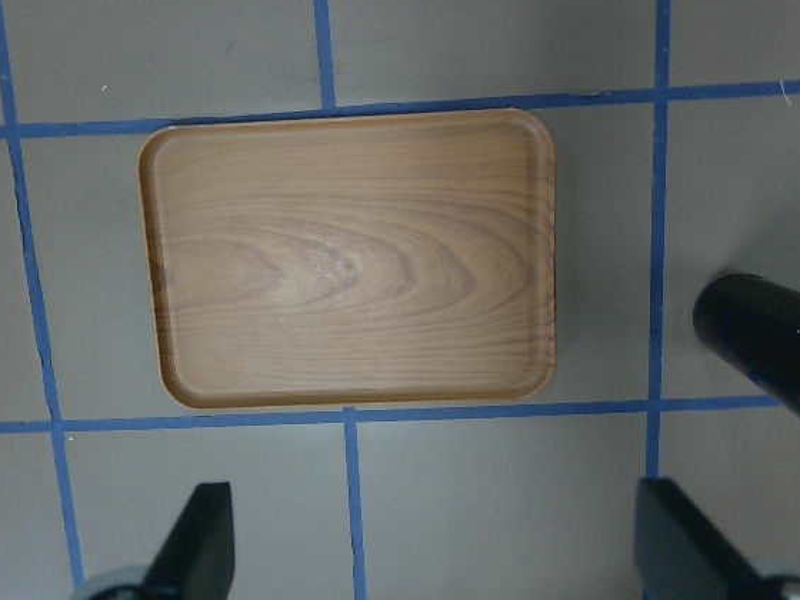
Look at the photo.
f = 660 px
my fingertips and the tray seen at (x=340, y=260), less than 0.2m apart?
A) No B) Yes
A) No
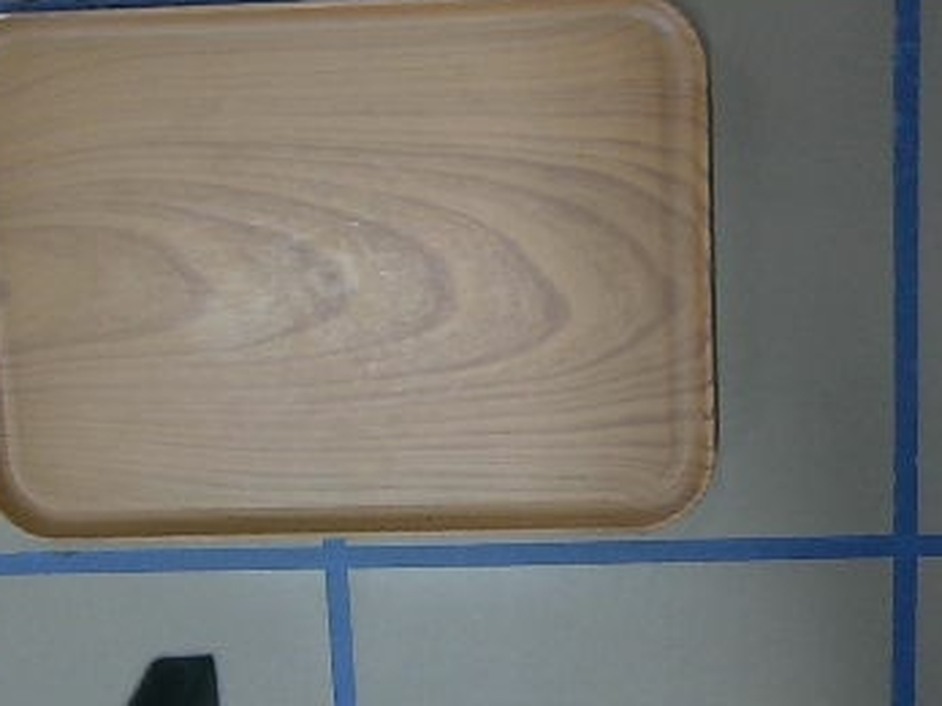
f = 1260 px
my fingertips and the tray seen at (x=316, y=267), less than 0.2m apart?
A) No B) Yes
A) No
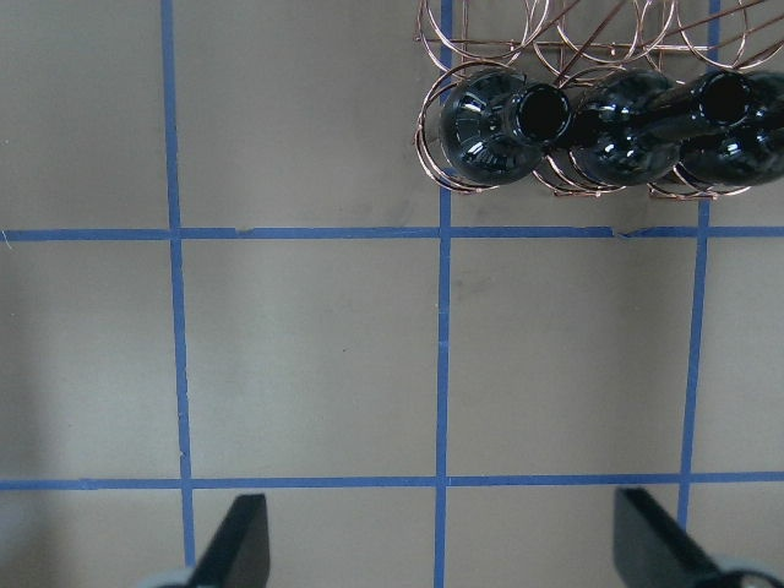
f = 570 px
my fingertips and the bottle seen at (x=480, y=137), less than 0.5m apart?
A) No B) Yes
B) Yes
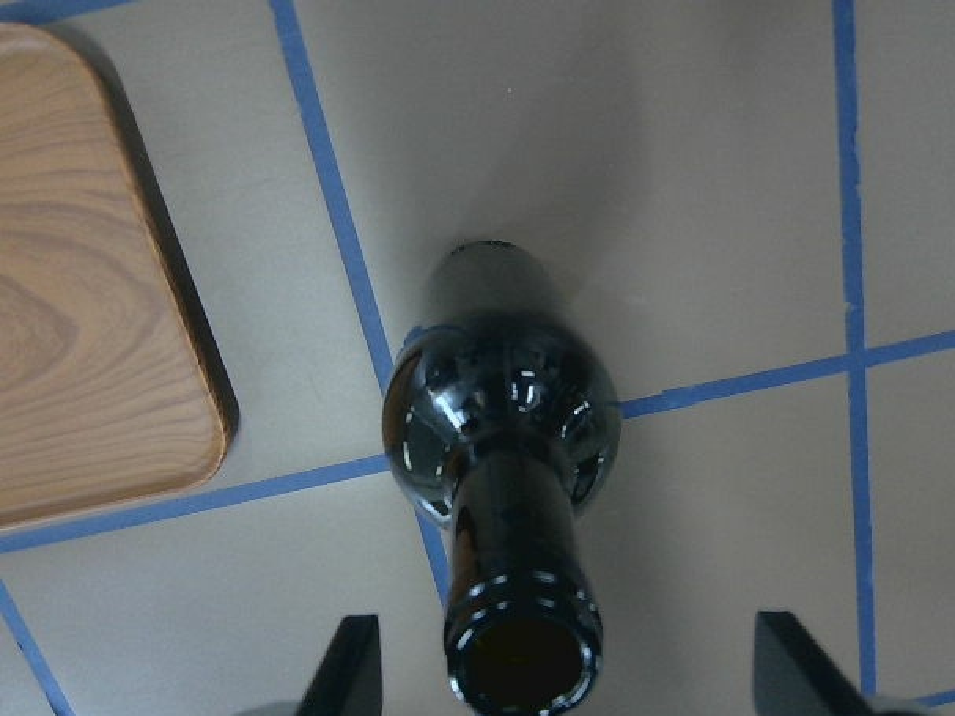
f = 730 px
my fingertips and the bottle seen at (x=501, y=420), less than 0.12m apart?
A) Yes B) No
A) Yes
